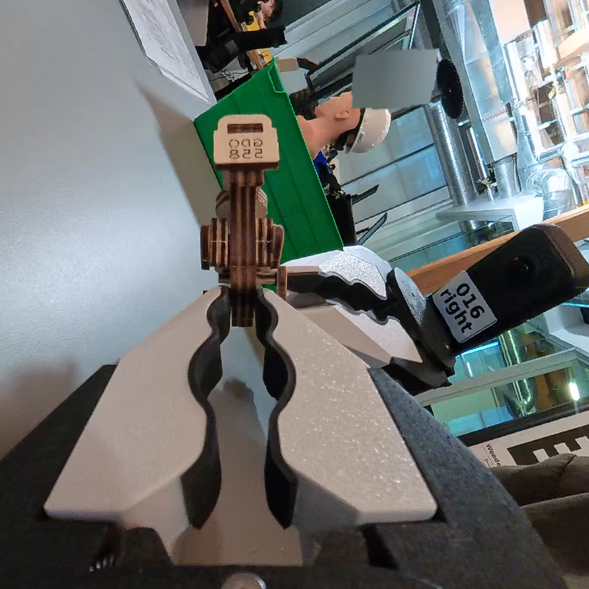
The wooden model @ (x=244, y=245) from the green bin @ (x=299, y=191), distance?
about 12.3 inches
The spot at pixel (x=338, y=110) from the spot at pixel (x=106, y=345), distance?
about 69.2 inches
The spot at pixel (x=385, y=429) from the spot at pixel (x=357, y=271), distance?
about 5.8 inches
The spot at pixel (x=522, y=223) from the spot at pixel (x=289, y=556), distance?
about 176.3 inches
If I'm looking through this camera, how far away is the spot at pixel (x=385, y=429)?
about 3.1 inches
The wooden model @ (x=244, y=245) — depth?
about 5.4 inches
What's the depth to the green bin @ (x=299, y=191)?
about 17.2 inches
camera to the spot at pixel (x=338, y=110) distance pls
about 67.7 inches
